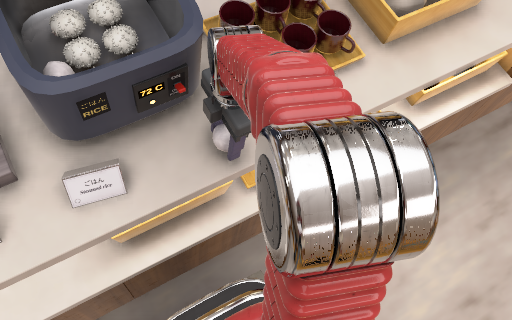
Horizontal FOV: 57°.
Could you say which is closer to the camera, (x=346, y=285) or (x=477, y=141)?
(x=346, y=285)

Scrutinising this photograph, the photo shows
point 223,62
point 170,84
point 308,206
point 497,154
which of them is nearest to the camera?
point 308,206

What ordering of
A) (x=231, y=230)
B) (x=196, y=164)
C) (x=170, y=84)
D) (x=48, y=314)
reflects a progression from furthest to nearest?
(x=231, y=230) → (x=48, y=314) → (x=196, y=164) → (x=170, y=84)

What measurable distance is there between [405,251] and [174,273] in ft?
4.18

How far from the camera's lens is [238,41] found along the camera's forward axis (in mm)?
547

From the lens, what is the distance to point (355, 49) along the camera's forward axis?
107.2cm

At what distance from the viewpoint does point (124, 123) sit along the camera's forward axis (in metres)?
0.90

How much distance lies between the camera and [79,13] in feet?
3.17

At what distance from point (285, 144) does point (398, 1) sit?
2.921 feet

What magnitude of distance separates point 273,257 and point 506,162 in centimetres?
199.1

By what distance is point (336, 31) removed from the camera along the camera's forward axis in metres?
1.07

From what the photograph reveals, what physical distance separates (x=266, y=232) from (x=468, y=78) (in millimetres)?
1452

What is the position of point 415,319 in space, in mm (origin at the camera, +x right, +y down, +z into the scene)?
(571, 571, 1684)

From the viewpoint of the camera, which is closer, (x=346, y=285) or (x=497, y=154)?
(x=346, y=285)

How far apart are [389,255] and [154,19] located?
2.797 feet

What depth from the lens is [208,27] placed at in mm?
1053

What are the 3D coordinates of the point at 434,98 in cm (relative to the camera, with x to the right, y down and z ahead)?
(58.0, -20.0, 152.8)

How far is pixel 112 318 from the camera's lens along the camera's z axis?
5.149ft

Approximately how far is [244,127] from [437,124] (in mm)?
1090

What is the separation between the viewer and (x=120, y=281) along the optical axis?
46.31 inches

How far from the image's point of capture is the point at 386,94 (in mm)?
1041

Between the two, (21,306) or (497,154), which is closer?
(21,306)

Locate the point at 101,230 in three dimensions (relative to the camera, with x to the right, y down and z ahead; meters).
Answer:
(-0.276, 0.126, 0.840)
